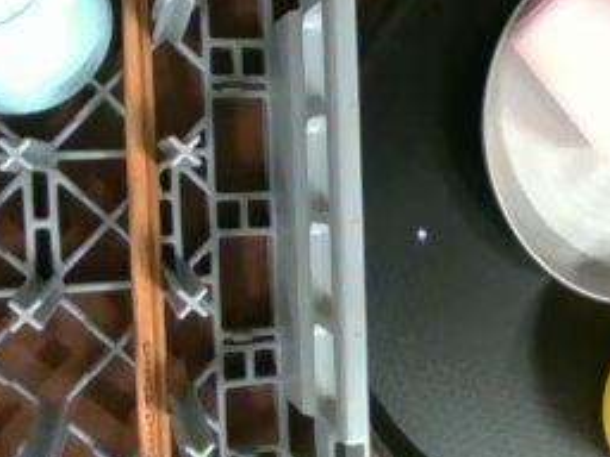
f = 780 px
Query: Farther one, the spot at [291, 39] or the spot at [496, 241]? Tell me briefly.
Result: It would be the spot at [496, 241].
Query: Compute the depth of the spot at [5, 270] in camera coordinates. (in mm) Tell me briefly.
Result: Close to 333 mm.
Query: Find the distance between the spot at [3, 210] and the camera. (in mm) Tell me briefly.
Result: 330 mm from the camera.
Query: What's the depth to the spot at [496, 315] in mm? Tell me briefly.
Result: Roughly 391 mm from the viewpoint.
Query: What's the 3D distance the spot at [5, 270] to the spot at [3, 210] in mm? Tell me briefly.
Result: Roughly 25 mm in a straight line.
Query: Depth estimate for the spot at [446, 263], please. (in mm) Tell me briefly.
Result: 383 mm from the camera.
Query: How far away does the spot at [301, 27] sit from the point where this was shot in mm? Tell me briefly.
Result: Approximately 297 mm.
